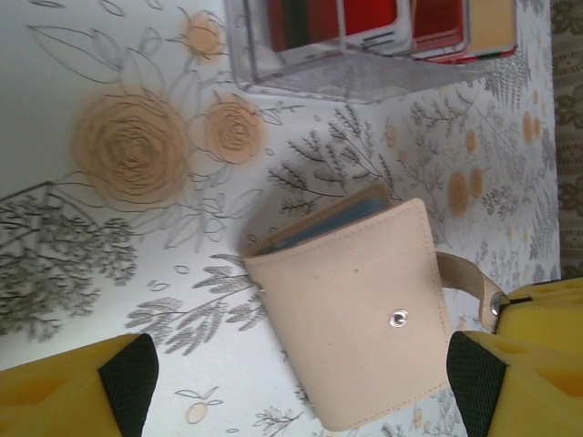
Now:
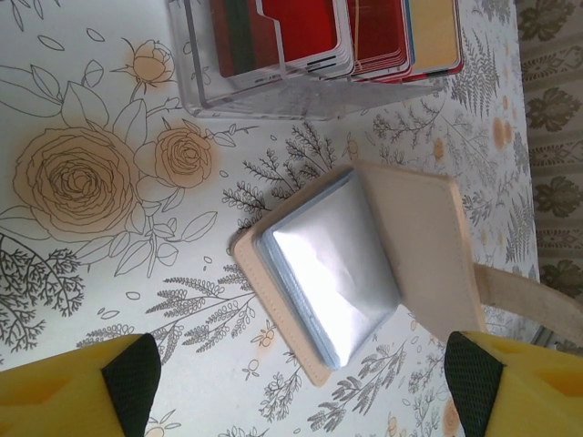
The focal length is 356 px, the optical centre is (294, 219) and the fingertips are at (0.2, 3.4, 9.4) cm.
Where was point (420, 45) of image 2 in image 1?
[477, 25]
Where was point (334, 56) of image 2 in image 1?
[392, 32]
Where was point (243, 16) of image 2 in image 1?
out of view
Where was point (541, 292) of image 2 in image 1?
out of view
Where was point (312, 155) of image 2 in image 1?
[353, 138]
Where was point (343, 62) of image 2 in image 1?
[401, 39]
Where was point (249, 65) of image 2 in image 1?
[301, 39]
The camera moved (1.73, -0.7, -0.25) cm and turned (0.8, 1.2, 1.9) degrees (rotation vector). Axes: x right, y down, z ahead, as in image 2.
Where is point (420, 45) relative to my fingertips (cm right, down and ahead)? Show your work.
In image 1: (477, 25)
Lens distortion: small
Without the rotation = (477, 25) rotated by (-0.8, -1.2, -1.9) degrees = (460, 28)
Parallax in x = 460 − 420 = 40 px
Pixels from centre = 460 − 294 = 166 px
Depth = (focal length × move right − pixels from centre × move ahead) ÷ parallax = (356 × 1.73 − 166 × (-0.25)) ÷ 40 = (615.88 − (-41.5)) ÷ 40 = 657.38 ÷ 40 = 16.4 cm
Right of the camera = (x − centre x) × depth ÷ focal length = (420 − 294) × 16.4 ÷ 356 = 5.8 cm
Down from the camera = (y − centre y) × depth ÷ focal length = (45 − 219) × 16.4 ÷ 356 = -8.0 cm
From the fingertips = (right, down, depth) − fingertips = (5.8, -8.0, 16.4) − (0.2, 3.4, 9.4) = (5.6, -11.4, 7.0) cm
If I closed now, would that point be between the fingertips? no
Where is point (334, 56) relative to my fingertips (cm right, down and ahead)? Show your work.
In image 1: (392, 32)
Lens distortion: small
Without the rotation = (392, 32) rotated by (-0.8, -1.2, -1.9) degrees = (377, 36)
Parallax in x = 377 − 334 = 43 px
Pixels from centre = 377 − 294 = 83 px
Depth = (focal length × move right − pixels from centre × move ahead) ÷ parallax = (356 × 1.73 − 83 × (-0.25)) ÷ 43 = (615.88 − (-20.75)) ÷ 43 = 636.63 ÷ 43 = 14.8 cm
Right of the camera = (x − centre x) × depth ÷ focal length = (334 − 294) × 14.8 ÷ 356 = 1.7 cm
Down from the camera = (y − centre y) × depth ÷ focal length = (56 − 219) × 14.8 ÷ 356 = -6.8 cm
From the fingertips = (right, down, depth) − fingertips = (1.7, -6.8, 14.8) − (0.2, 3.4, 9.4) = (1.5, -10.2, 5.4) cm
If I closed now, would that point be between the fingertips? no
